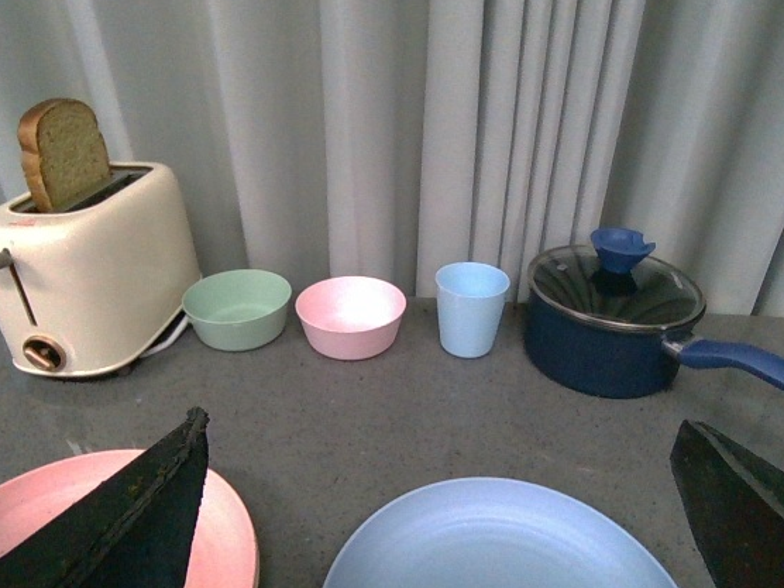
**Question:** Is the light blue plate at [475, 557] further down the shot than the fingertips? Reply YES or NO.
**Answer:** YES.

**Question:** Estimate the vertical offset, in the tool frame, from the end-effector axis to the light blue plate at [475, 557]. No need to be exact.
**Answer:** For the arm to point straight at the light blue plate at [475, 557], its up/down shift in the gripper's own frame is 11 inches down.

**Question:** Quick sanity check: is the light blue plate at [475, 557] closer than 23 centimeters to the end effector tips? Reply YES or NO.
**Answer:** NO

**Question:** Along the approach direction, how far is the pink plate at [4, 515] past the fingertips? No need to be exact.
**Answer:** Along the gripper's pointing direction, the pink plate at [4, 515] lies ahead of the fingertips by 7 inches.

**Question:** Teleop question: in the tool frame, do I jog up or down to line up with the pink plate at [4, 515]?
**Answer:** For pointing at the pink plate at [4, 515], the required vertical shift in the gripper's own frame is down.

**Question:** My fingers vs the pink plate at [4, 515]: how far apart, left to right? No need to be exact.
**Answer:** The horizontal offset in the image from the tool tip to the pink plate at [4, 515] is 11 inches left.

